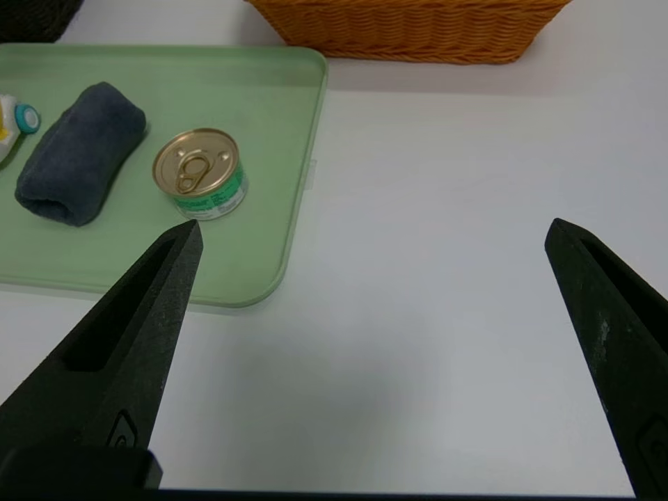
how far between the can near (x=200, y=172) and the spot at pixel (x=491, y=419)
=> Approximately 25.4 centimeters
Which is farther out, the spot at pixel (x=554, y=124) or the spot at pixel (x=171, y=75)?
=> The spot at pixel (x=171, y=75)
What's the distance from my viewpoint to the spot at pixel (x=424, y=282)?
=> Approximately 31.1 centimeters
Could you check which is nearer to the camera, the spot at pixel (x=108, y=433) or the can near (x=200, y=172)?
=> The spot at pixel (x=108, y=433)
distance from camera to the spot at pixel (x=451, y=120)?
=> Approximately 38.3 centimeters
